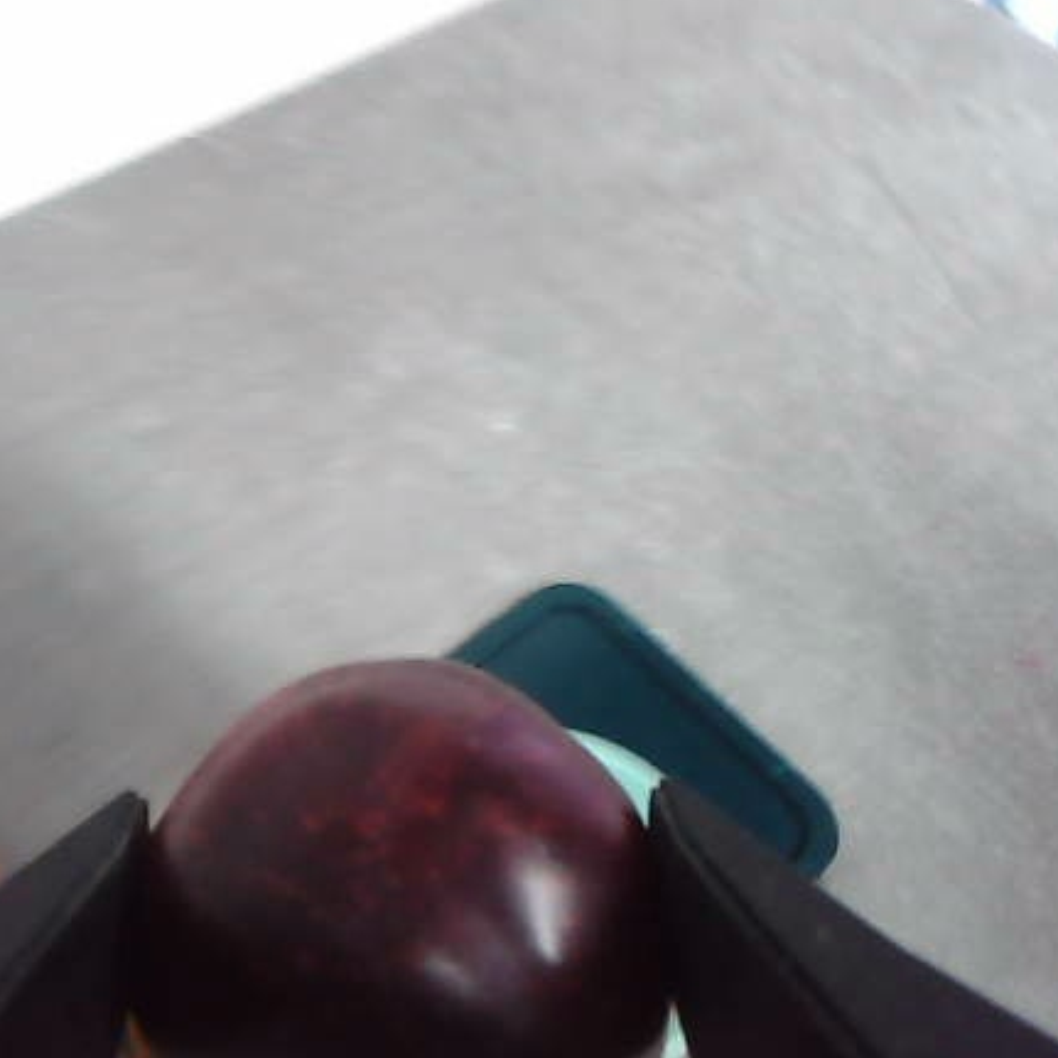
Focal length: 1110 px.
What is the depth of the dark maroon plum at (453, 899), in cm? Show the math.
True size ≈ 4.9 cm
Edge pixels: (148, 899), (656, 899)
Size in the image = 656 − 148 = 508 px
Distance from the camera = focal length × true size / size in the image = 1110 × 4.9 / 508 = 10.7 cm
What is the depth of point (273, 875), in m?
0.10
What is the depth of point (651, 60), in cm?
75.4
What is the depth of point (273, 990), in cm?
9.8
